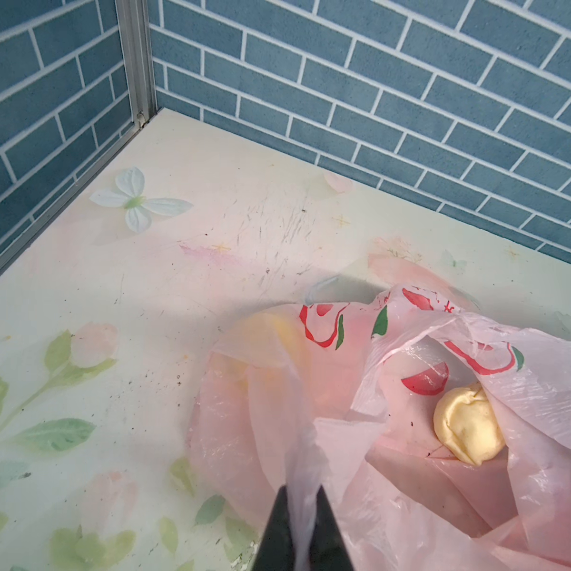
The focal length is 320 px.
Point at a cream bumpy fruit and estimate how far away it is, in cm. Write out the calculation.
Pixel: (467, 429)
Edges: (438, 438), (494, 416)
Span in pixels = sqrt((494 - 438)**2 + (438 - 416)**2) = 60 px
Actual span ~ 5.5 cm
Distance = focal length * actual span / span in pixels = 320 * 5.5 / 60 = 29.3 cm
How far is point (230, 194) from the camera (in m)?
0.473
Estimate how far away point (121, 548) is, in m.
0.235
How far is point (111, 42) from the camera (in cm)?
46.4
